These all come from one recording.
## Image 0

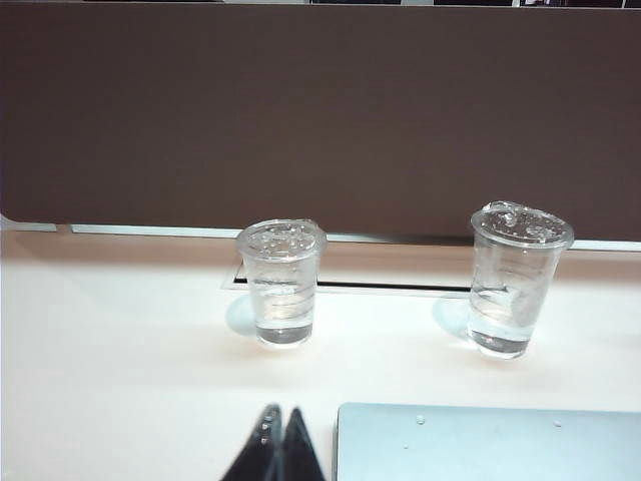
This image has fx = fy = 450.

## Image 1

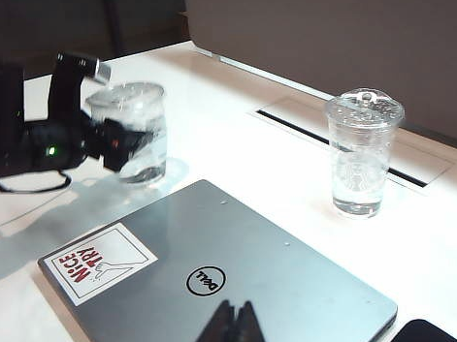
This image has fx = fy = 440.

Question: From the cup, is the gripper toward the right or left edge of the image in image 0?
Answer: left

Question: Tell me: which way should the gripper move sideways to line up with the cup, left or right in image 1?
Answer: right

